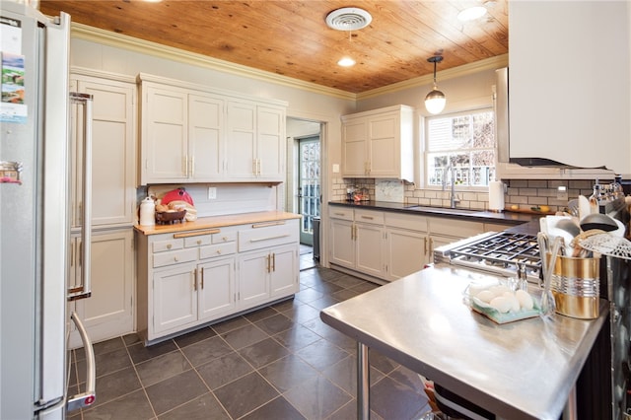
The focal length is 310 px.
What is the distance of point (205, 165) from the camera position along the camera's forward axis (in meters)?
3.04

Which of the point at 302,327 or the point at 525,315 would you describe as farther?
the point at 302,327

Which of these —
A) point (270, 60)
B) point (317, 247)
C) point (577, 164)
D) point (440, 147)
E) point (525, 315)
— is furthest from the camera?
point (317, 247)

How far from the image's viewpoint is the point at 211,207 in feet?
11.0

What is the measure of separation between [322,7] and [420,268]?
2.70m

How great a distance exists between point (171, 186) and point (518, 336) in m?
3.02

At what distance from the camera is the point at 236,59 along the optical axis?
11.1ft

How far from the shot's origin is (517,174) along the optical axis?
9.85 ft

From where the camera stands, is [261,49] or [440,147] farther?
[440,147]

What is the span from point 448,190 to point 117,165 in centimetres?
357

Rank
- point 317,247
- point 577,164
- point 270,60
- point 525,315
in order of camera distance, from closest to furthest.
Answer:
1. point 577,164
2. point 525,315
3. point 270,60
4. point 317,247

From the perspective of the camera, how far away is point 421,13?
2.41 meters

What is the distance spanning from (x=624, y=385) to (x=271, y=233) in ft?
8.80

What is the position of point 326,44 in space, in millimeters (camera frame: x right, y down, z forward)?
(109, -1588, 2980)

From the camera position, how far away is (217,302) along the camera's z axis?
111 inches

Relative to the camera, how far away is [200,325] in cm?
279

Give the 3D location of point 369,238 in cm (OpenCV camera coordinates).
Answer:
(70, 37, 404)

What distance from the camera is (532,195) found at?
10.5 ft

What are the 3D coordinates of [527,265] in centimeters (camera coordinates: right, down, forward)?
(91, 24, 133)

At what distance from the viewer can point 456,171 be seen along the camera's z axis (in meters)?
3.87

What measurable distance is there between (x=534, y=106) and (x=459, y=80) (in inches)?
131

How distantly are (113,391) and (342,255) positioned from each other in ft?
9.91
